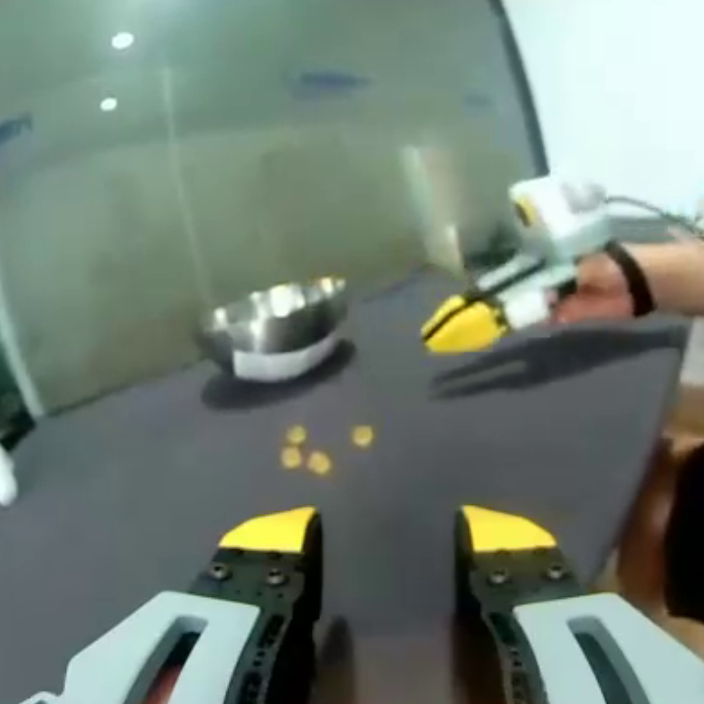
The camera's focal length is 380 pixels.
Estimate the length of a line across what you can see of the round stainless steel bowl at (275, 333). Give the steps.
True size ≈ 16.1 cm
Edge pixels: (207, 355), (346, 313)
Apparent size = √((346 - 207)² + (355 - 313)²) = 145 px
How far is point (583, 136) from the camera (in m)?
1.252
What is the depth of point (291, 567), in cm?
8.2
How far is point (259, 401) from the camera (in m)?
0.395
